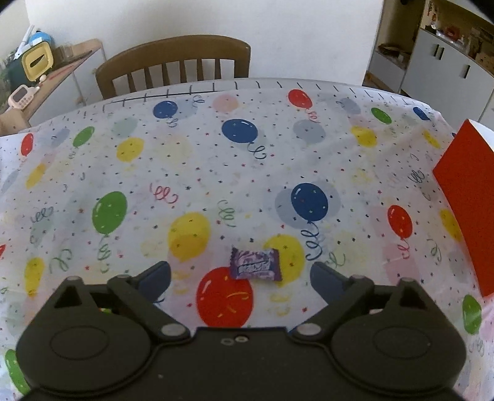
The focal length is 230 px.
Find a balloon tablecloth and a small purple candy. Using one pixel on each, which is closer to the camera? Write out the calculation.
Balloon tablecloth: at (215, 160), depth ≈ 24.9 cm
Small purple candy: at (255, 264), depth ≈ 17.4 cm
Compare the depths: 17.4 < 24.9
Closer: small purple candy
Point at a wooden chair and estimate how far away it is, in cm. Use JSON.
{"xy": [174, 50], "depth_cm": 51.4}
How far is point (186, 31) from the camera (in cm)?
71.3
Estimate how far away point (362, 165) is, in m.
0.25
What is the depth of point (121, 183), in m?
0.23
